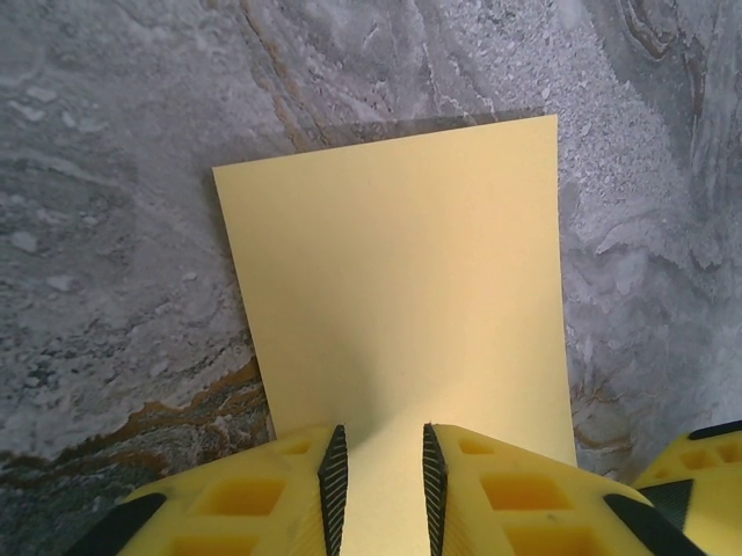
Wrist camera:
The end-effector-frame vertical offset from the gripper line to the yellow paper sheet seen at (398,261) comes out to 1.3 inches up.
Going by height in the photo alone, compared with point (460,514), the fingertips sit higher.
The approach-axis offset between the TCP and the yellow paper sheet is 0.9 inches.
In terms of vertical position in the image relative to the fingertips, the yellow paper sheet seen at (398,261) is further up.
